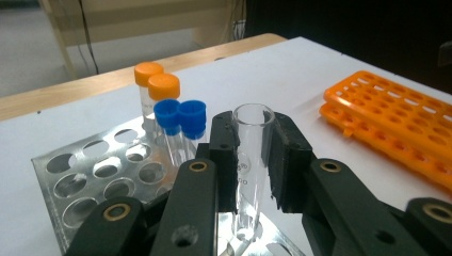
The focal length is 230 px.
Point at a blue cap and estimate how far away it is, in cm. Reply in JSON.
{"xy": [192, 109], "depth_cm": 13.2}
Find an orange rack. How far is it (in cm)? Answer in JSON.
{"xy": [383, 113], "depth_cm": 28.6}
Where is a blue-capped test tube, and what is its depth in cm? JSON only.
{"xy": [165, 108], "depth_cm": 13.7}
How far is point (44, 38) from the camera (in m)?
2.196
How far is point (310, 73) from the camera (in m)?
0.462
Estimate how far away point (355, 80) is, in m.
0.346
